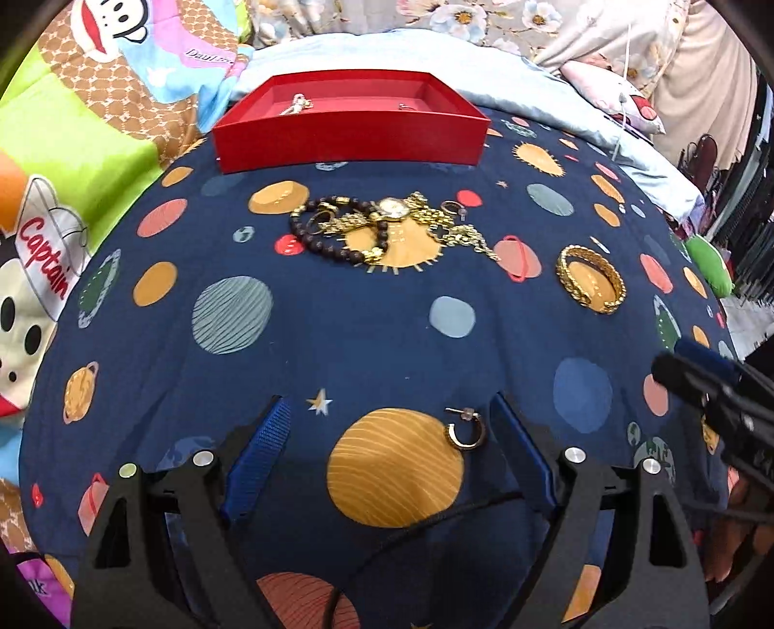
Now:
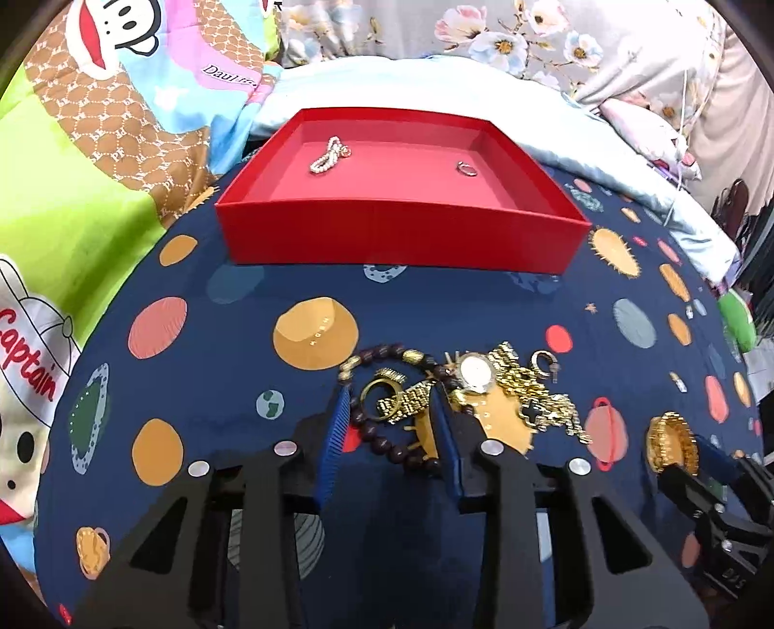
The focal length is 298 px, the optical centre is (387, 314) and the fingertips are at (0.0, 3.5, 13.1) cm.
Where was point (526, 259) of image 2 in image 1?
[441, 151]
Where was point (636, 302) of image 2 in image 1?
[555, 189]
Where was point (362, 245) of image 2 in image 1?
[314, 149]
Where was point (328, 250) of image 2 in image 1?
[290, 153]
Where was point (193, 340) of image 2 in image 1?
[188, 219]
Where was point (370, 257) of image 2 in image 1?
[320, 157]
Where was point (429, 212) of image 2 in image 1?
[361, 118]
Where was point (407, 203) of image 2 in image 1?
[342, 112]
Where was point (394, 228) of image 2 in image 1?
[335, 132]
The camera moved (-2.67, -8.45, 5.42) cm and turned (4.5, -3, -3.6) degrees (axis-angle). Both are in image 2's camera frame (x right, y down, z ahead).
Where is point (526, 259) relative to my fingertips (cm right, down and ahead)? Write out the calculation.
Match in image 1: (441, 151)
Lens distortion: too large to triangulate
Depth ≈ 18.4 cm
Right of the camera ≈ 9.4 cm
Down from the camera ≈ -3.7 cm
Offset = (right, down, depth) - fingertips = (9.4, -3.7, 18.4) - (0.0, 3.5, 13.1) = (9.4, -7.2, 5.3) cm
Between the fingers? no
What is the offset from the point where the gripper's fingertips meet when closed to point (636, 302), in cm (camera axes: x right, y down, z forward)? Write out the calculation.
Match in image 1: (555, 189)
Lens distortion: too large to triangulate
Depth ≈ 19.0 cm
Right of the camera ≈ 21.6 cm
Down from the camera ≈ -1.0 cm
Offset = (right, down, depth) - fingertips = (21.6, -1.0, 19.0) - (0.0, 3.5, 13.1) = (21.6, -4.5, 5.9) cm
Between the fingers? no
